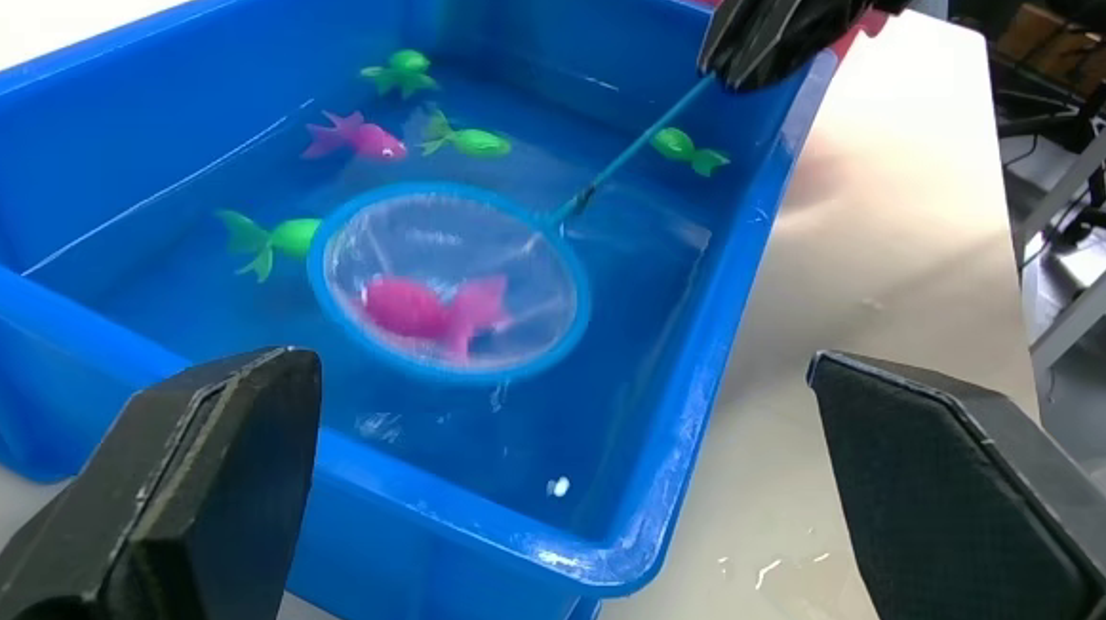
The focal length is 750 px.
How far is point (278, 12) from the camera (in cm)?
23.1
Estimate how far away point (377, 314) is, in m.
0.190
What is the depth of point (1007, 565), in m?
0.063
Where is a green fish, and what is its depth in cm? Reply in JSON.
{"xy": [246, 236], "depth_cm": 22.5}
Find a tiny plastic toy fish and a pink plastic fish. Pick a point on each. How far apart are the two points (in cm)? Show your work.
Tiny plastic toy fish: at (406, 69), depth ~ 31.4 cm
Pink plastic fish: at (368, 137), depth ~ 28.5 cm
Difference in the image plane ~ 4.1 cm
Depth difference = 31.4 - 28.5 = 2.9 cm
Distance = sqrt(difference in the image plane**2 + depth difference**2) = sqrt(4.1**2 + 2.9**2) = 5.0 cm
